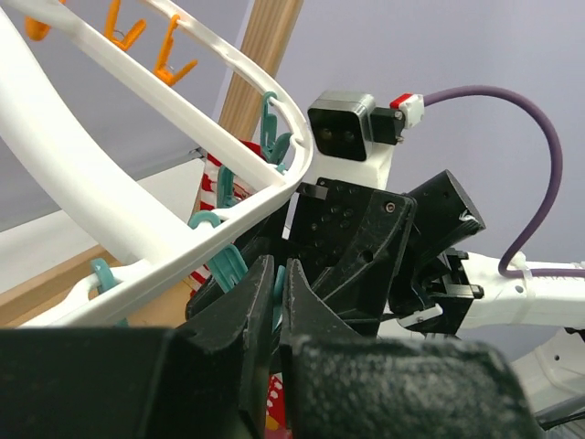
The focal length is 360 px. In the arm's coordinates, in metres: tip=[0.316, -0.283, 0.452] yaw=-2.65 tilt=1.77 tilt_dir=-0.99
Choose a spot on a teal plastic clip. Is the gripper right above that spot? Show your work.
Teal plastic clip: at (228, 269)
Spot straight below the gripper: (278, 265)
Error right in the image ≈ -0.014 m
Error up in the image ≈ 0.027 m
Image right, in the arm's axes = (cos(yaw), sin(yaw)) = (cos(-2.65), sin(-2.65)) = (-0.882, -0.472)
Image up, in the arm's axes = (-sin(yaw), cos(yaw)) = (0.472, -0.882)
Move = error right × image right + error up × image up = -0.014 × (-0.882, -0.472) + 0.027 × (0.472, -0.882) = (0.025, -0.017) m
New position = tip + move = (0.316, -0.283) + (0.025, -0.017) = (0.341, -0.300) m
Length of the move = √(0.025² + (-0.017)²) = 0.030 m
Lined up (within 0.02 m)? 0.030 ≥ 0.02, so no
